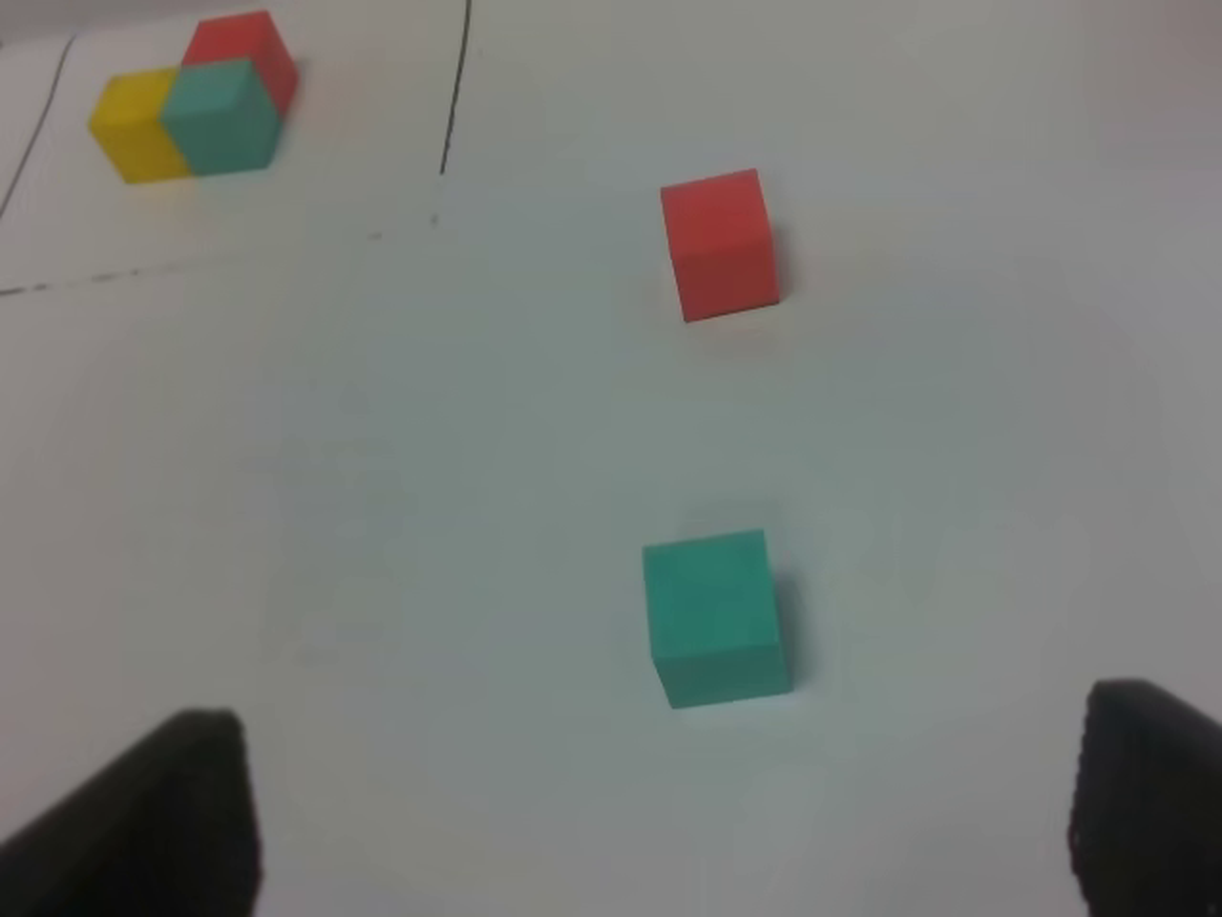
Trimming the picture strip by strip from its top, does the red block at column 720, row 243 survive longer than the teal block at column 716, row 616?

no

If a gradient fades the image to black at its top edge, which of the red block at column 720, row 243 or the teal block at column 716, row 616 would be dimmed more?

the red block

